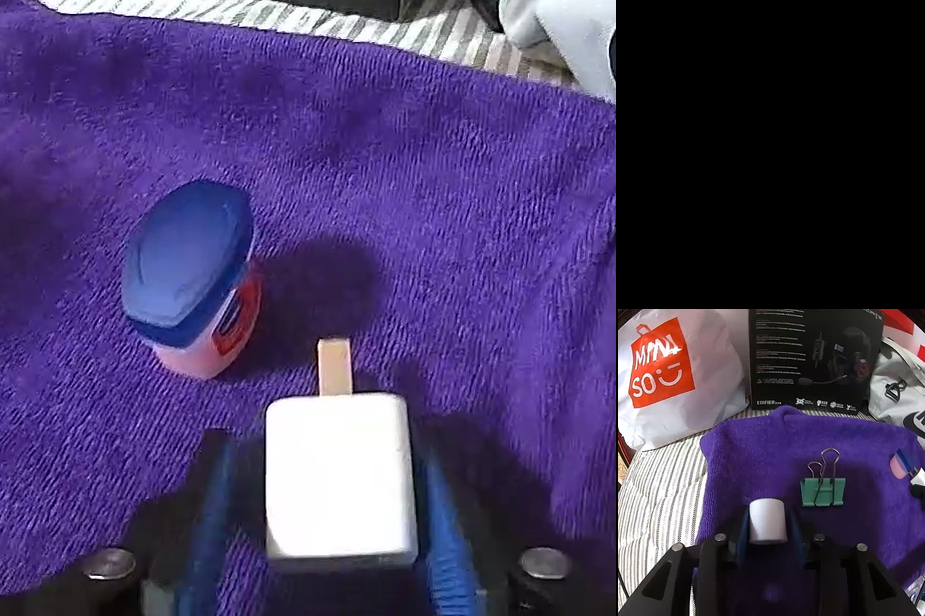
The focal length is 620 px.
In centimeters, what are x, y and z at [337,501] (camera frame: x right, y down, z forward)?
(0.5, 3.2, 9.8)

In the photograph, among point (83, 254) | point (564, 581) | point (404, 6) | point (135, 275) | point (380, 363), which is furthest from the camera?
point (404, 6)

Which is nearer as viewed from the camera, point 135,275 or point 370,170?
point 135,275

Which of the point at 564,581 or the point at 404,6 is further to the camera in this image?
the point at 404,6

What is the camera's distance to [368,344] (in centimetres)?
14.0

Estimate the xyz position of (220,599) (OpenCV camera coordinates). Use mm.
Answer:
(-18, 59, 114)

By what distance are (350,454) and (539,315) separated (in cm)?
5.7

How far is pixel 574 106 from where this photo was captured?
0.130 metres

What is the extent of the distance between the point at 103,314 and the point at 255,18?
0.137 meters

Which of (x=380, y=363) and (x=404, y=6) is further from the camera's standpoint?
(x=404, y=6)

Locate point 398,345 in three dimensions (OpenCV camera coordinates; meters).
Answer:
(0.020, 0.009, 0.138)

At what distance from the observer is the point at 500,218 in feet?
0.468

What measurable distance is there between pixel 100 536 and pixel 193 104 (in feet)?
0.382

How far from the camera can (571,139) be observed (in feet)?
0.426

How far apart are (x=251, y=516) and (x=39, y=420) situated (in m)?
0.057

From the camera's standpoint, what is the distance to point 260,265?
0.152m

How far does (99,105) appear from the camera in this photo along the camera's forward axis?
177 mm

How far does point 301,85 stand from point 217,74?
0.025 m

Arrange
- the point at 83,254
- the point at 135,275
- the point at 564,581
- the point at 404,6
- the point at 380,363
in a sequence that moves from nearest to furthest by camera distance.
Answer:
the point at 564,581 < the point at 135,275 < the point at 380,363 < the point at 83,254 < the point at 404,6

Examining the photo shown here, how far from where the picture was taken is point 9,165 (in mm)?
179

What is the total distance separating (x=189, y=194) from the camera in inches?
4.87

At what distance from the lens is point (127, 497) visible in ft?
0.415

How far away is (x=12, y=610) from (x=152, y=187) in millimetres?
123
